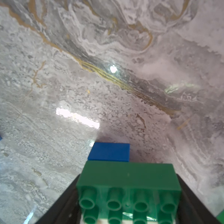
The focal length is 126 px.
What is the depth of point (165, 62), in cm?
8.5
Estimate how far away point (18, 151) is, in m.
0.123
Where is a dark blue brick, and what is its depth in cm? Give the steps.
Pixel: (109, 154)
Endpoints: (90, 151), (129, 152)
Apparent size = sqrt((129 - 90)^2 + (152 - 151)^2) = 39 px
Real size: about 3.2 cm
Depth = focal length * real size / apparent size = 126 * 3.2 / 39 = 10.3 cm
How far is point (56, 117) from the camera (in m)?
0.106
